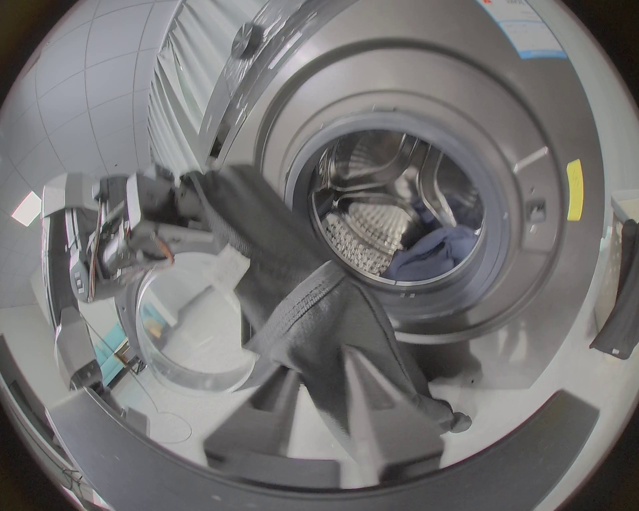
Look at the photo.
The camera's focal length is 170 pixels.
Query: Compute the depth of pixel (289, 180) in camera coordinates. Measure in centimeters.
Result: Roughly 24.6 cm.
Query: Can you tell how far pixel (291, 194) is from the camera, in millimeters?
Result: Roughly 262 mm.
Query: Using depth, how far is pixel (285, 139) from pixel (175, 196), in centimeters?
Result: Roughly 16.5 cm.
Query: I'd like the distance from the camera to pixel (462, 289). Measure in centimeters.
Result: Roughly 18.9 cm.
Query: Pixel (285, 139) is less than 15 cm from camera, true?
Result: Nope.
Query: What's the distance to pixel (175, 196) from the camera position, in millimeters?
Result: Roughly 125 mm.
